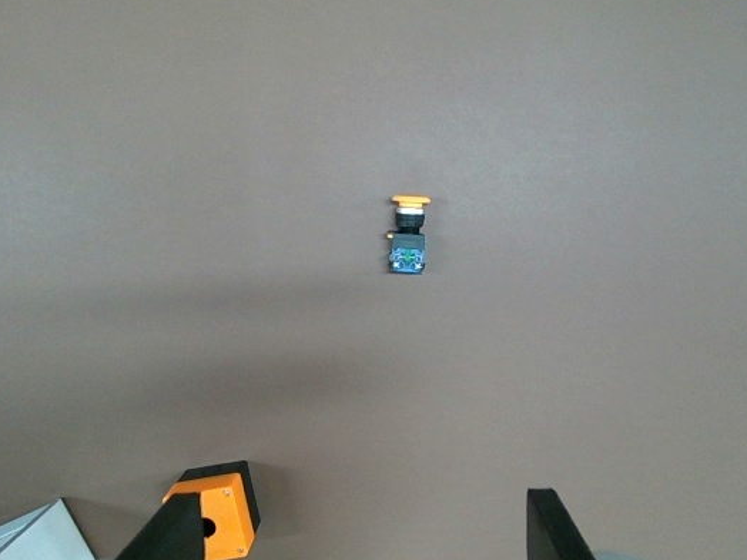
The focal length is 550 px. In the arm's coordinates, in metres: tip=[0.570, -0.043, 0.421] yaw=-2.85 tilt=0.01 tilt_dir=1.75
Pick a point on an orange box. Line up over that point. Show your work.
Orange box: at (220, 510)
Where the gripper would land: (387, 304)
Gap right in the image ≈ -0.170 m
Gap up in the image ≈ -0.198 m
Image right, in the arm's axes = (cos(yaw), sin(yaw)) = (cos(-2.85), sin(-2.85)) = (-0.958, -0.287)
Image up, in the arm's axes = (-sin(yaw), cos(yaw)) = (0.287, -0.958)
Move = gap right × image right + gap up × image up = -0.170 × (-0.958, -0.287) + (-0.198) × (0.287, -0.958) = (0.106, 0.238) m
Goal = tip + move = (0.570, -0.043) + (0.106, 0.238) = (0.676, 0.195) m
Distance to move = √(0.106² + 0.238²) = 0.261 m
Lined up before moving (within 0.02 m)? 0.261 ≥ 0.02, so no
